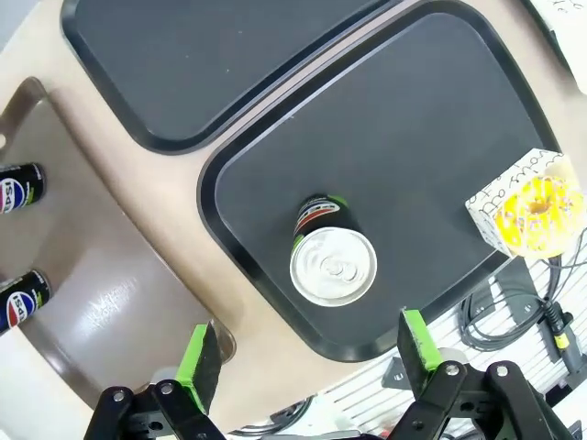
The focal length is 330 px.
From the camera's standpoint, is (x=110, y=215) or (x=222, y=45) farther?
(x=110, y=215)

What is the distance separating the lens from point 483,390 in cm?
8.4

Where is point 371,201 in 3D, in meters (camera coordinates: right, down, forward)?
(0.072, -0.021, 0.300)

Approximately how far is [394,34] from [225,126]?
177 mm

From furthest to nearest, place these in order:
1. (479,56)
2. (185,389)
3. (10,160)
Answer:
(10,160), (479,56), (185,389)

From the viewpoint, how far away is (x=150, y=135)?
0.290 meters

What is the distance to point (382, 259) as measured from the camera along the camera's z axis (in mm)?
314

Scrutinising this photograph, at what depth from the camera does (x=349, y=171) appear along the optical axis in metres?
0.294

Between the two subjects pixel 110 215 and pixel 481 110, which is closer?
pixel 481 110

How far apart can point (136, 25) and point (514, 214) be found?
0.394 m

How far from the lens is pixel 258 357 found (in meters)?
0.349

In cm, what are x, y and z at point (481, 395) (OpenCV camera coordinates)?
(5.9, 5.4, 8.3)

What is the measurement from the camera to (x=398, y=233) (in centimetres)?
30.6

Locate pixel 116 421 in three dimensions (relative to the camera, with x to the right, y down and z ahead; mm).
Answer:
(-52, 57, 75)

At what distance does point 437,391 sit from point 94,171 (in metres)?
0.346

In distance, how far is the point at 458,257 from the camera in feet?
1.021

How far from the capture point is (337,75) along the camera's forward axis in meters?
0.272

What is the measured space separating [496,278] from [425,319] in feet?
0.738

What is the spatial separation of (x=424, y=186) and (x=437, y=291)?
0.112 meters

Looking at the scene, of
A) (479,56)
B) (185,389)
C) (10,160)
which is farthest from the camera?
(10,160)

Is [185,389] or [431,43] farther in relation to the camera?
[431,43]

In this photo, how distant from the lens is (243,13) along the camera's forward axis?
0.258 metres

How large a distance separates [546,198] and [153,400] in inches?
12.26
